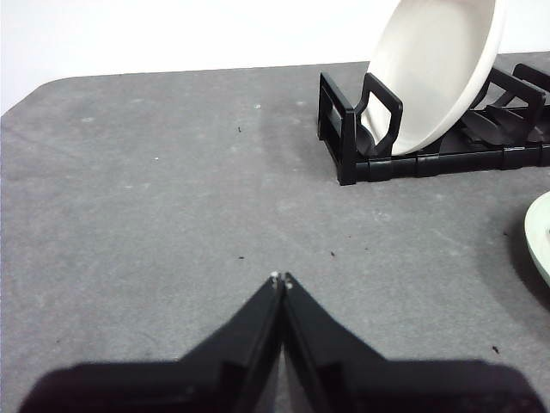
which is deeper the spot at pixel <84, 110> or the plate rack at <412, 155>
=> spot at pixel <84, 110>
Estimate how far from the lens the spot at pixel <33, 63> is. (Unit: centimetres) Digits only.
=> 65.1
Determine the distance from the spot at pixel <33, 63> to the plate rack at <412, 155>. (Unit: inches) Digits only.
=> 24.9
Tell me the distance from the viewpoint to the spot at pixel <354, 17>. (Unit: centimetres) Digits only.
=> 69.3
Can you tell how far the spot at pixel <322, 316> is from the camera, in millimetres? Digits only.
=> 98
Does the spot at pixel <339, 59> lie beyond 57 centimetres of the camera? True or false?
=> True
